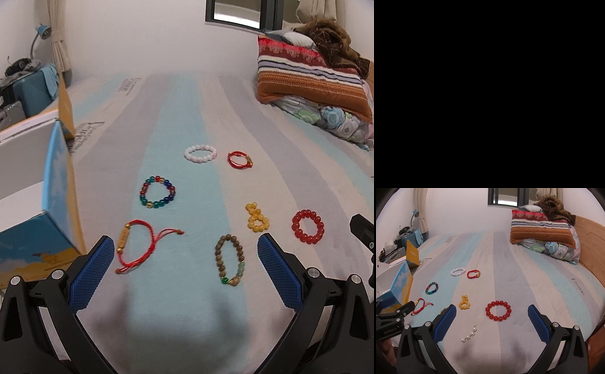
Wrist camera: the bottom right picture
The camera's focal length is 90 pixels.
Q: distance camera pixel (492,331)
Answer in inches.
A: Close to 8.2 inches.
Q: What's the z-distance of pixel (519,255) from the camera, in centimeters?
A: Around 62.3 centimeters.
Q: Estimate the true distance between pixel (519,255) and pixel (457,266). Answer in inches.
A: Just about 17.4 inches.
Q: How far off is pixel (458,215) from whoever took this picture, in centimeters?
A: Its depth is about 90.7 centimeters.
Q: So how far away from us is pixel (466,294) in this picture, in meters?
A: Looks like 0.303 meters.
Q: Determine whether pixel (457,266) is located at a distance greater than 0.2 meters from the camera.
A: Yes.
